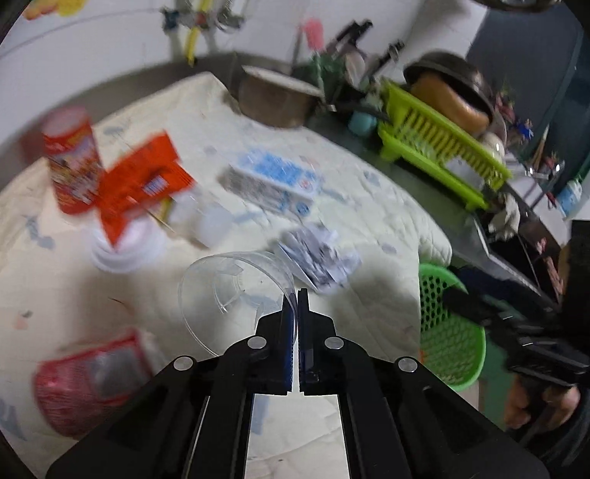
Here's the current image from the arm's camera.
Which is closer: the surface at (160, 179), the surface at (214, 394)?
The surface at (214, 394)

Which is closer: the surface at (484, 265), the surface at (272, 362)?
The surface at (272, 362)

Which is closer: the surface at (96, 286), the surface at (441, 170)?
The surface at (96, 286)

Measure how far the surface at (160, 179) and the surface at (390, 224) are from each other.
31.6 cm

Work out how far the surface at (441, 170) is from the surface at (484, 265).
25.2 cm

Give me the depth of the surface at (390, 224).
34.8 cm

